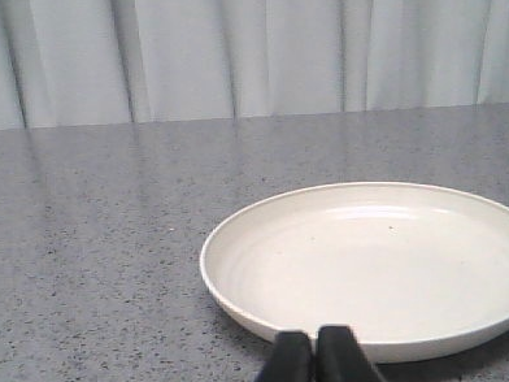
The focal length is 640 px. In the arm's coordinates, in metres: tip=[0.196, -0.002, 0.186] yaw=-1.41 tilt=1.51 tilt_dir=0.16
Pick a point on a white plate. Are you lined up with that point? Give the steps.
White plate: pixel (378, 264)
Spot straight below the gripper: below the picture
Gap right in the picture ≈ 0.041 m
Gap up in the picture ≈ 0.245 m
Picture right, in the arm's axes = (cos(yaw), sin(yaw)) = (cos(-1.41), sin(-1.41)) = (0.160, -0.987)
Picture up, in the arm's axes = (-sin(yaw), cos(yaw)) = (0.987, 0.160)
Move = gap right × picture right + gap up × picture up = 0.041 × (0.160, -0.987) + 0.245 × (0.987, 0.160) = (0.248, -0.001) m
New position = tip + move = (0.196, -0.002) + (0.248, -0.001) = (0.444, -0.003) m
Length of the move = √(0.248² + (-0.001)²) = 0.248 m
Lined up (within 0.02 m)? 0.248 ≥ 0.02, so no
